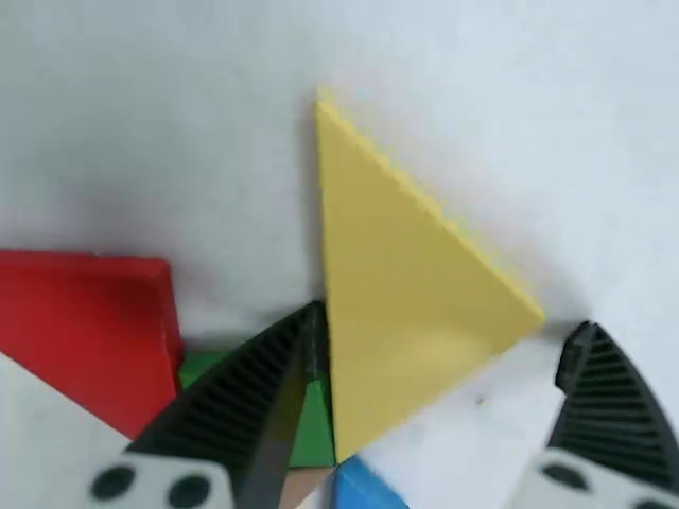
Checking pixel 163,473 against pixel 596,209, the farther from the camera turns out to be pixel 596,209.
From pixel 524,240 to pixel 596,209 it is 1.6 cm.
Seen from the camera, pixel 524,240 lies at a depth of 11.1 cm.
